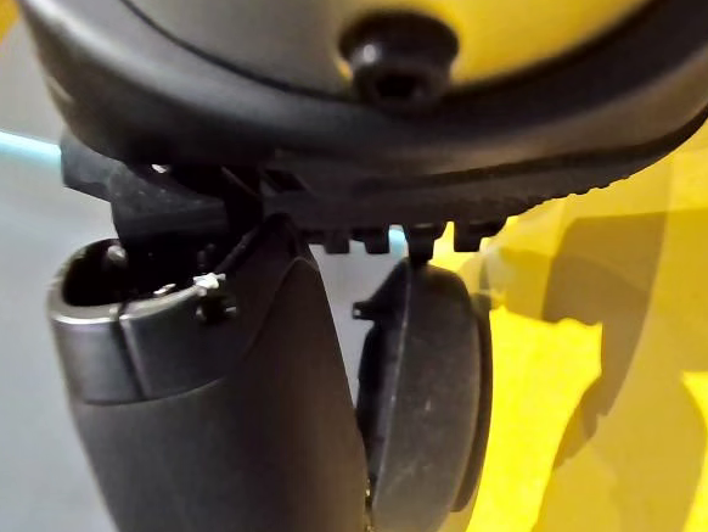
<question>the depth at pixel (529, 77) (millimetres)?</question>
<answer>49 millimetres</answer>
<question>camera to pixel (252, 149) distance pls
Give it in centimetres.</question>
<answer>5.8 centimetres</answer>
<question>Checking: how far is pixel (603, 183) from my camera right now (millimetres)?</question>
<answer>69 millimetres</answer>
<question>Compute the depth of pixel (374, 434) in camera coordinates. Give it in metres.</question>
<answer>0.126 metres</answer>
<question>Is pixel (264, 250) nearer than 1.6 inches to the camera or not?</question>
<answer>no</answer>
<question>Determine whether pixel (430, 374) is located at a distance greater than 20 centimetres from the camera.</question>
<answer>no</answer>
